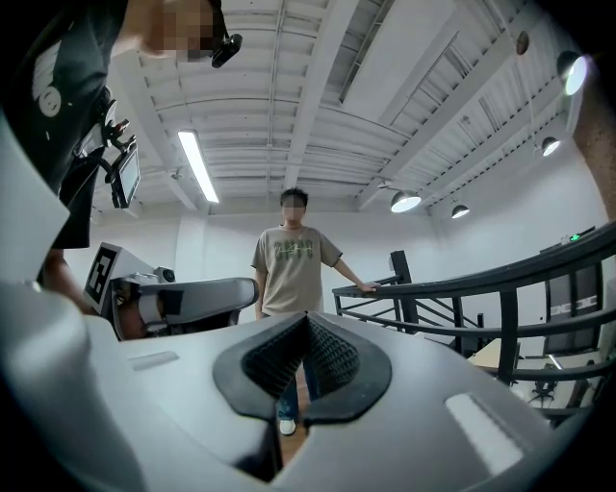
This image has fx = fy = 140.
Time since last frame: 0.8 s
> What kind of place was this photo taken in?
It was taken indoors, in a room with white walls, a high white ceiling and a black railing.
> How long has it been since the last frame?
It has been 0.8 s since the last frame.
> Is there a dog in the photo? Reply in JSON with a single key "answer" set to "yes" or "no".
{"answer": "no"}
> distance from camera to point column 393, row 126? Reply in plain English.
Close to 5.3 ft.
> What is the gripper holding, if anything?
The gripper isn't holding anything.
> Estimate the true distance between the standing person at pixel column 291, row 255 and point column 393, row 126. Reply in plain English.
Looks like 7.6 ft.
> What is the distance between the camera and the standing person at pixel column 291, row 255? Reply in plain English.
Looks like 3.1 ft.
